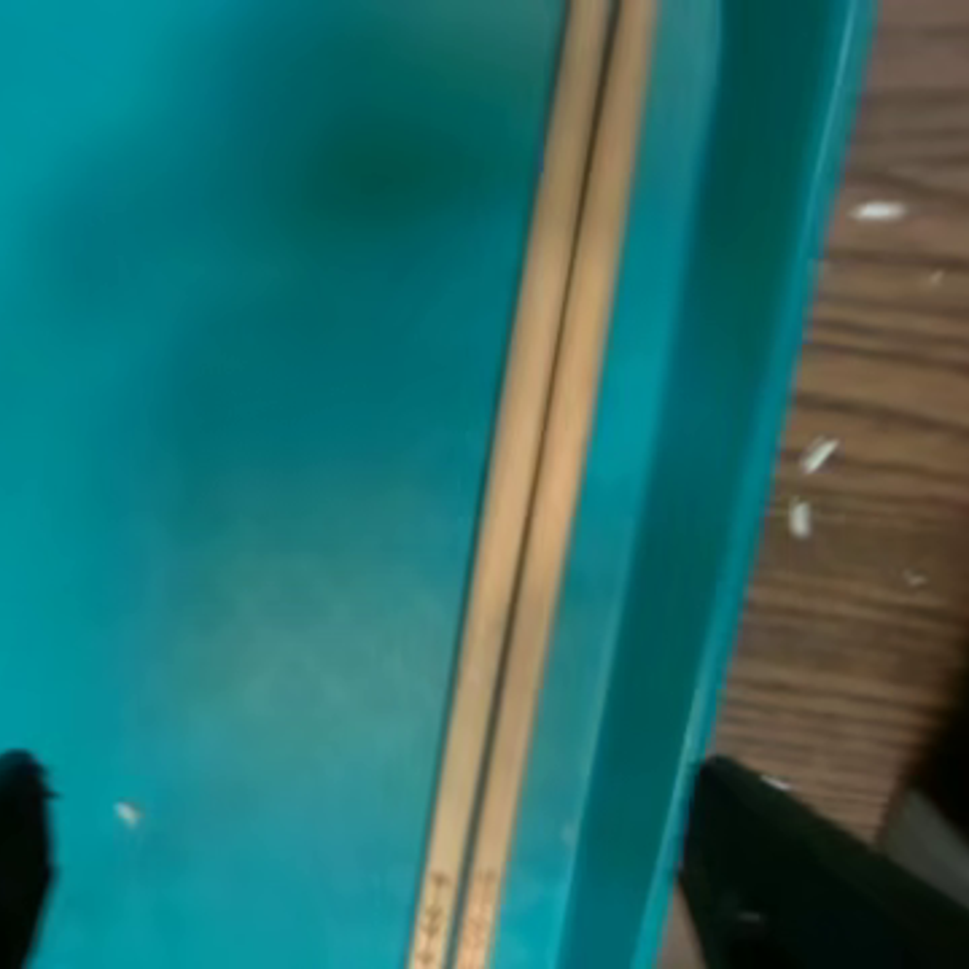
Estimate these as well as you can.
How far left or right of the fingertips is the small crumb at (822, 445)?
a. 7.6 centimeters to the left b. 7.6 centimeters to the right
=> b
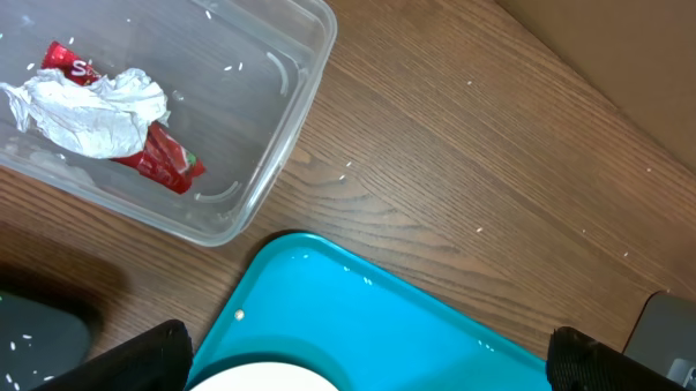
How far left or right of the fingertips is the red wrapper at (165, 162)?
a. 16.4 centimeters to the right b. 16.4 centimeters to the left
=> b
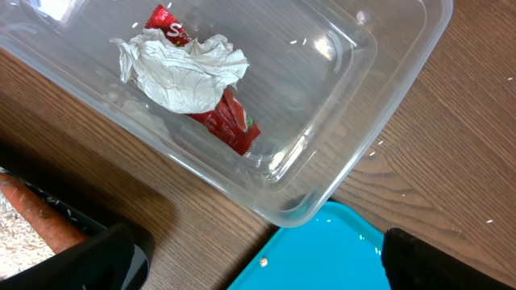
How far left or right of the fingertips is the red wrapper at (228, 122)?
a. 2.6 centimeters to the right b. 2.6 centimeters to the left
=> b
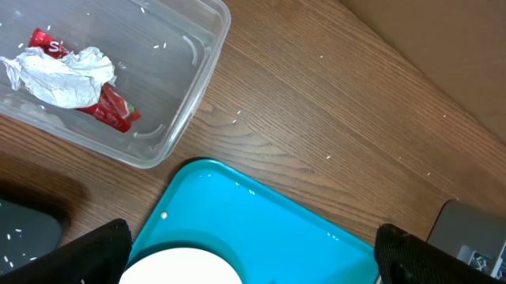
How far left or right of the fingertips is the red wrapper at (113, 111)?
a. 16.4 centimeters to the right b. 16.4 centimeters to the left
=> b
